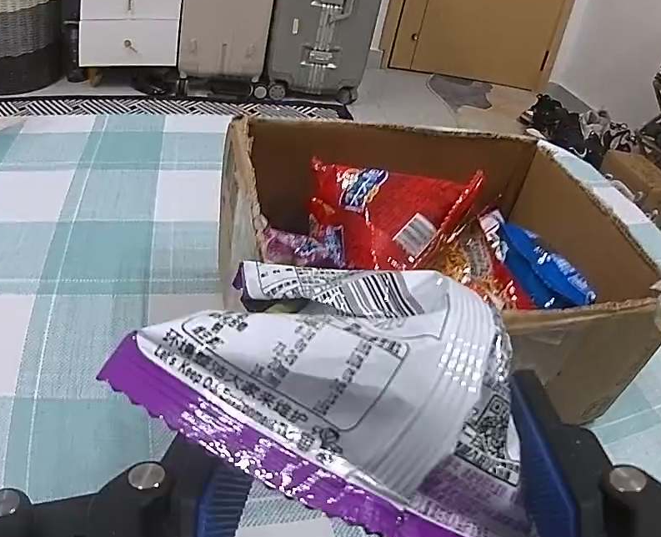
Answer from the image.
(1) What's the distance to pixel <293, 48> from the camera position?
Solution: 2.079 metres
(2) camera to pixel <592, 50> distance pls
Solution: 2.881 metres
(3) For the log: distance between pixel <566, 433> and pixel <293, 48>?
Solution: 2.230 metres
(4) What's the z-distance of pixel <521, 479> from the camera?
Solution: 0.088 metres
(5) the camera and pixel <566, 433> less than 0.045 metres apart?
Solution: No
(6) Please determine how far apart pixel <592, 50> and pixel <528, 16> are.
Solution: 0.489 metres
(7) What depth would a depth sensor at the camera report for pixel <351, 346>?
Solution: 0.088 metres
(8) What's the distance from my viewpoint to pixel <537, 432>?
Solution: 0.086 metres
